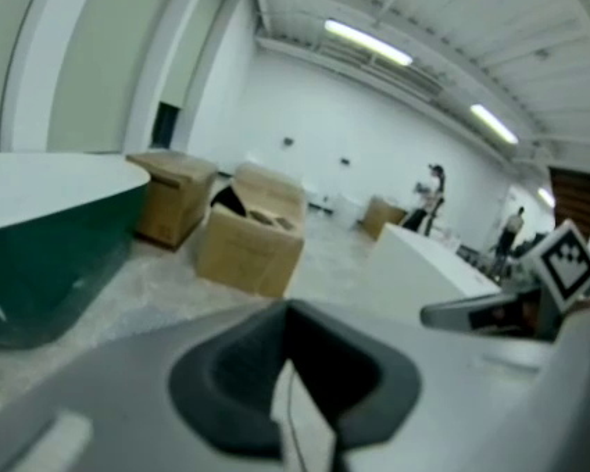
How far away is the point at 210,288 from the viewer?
1.176 m

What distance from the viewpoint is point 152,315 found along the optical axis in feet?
2.750

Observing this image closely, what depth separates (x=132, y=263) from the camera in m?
1.034

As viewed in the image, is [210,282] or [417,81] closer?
[210,282]

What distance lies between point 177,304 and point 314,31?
3910mm

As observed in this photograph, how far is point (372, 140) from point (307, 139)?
1.226 m

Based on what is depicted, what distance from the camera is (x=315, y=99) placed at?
3154mm

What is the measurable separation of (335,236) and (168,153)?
227.6 centimetres

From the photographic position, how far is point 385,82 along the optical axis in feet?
8.807

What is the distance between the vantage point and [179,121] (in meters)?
1.967

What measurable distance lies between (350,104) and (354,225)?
222.7cm

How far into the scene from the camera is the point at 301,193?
1.519 metres

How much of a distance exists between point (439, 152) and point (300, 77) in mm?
3131

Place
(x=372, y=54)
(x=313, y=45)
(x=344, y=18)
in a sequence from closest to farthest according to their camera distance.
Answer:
(x=344, y=18) → (x=372, y=54) → (x=313, y=45)

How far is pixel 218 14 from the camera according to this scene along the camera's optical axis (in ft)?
4.866

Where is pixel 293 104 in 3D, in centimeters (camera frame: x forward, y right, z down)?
(317.8, -0.7, -227.2)

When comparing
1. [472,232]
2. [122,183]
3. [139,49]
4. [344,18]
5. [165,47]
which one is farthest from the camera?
[472,232]

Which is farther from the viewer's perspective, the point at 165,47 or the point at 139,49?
the point at 165,47

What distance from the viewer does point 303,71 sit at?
116.17 inches

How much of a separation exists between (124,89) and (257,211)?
4.556 feet

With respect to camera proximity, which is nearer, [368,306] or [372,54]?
[368,306]

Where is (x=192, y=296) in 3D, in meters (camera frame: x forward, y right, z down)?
(1.062, -0.547, 0.340)

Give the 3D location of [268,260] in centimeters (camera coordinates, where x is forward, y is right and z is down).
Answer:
(119.2, -14.9, 14.0)
